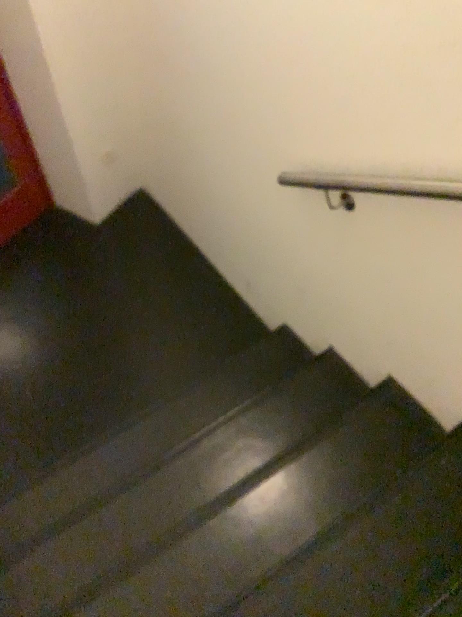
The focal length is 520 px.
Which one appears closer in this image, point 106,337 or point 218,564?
point 218,564

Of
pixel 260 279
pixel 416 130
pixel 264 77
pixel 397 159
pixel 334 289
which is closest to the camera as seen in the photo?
pixel 416 130

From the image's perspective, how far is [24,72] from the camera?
7.48ft

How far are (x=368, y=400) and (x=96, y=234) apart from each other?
71.7 inches

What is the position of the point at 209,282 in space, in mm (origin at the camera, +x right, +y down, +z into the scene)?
(-107, -105, 2705)

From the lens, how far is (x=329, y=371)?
200 centimetres

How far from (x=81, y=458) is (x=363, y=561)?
1.15 metres

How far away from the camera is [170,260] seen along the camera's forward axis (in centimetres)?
279

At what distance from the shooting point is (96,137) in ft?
8.63

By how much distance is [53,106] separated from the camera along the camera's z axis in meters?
2.40

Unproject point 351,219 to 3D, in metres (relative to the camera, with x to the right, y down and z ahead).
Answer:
(0.36, -0.25, 1.55)

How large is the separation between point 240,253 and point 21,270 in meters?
1.22

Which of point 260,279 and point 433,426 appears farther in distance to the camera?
point 260,279

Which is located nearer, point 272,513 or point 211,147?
point 272,513

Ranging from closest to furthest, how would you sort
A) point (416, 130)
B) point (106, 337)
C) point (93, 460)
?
1. point (416, 130)
2. point (93, 460)
3. point (106, 337)

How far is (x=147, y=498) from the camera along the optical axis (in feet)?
5.66

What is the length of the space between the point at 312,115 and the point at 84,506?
1439 millimetres

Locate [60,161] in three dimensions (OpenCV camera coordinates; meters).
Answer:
(-0.88, -0.73, 2.69)

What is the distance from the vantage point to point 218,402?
2059mm

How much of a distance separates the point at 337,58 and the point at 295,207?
0.58m

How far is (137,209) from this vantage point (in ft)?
9.84

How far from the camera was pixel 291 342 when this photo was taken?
88.7 inches

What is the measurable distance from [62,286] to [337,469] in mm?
1724
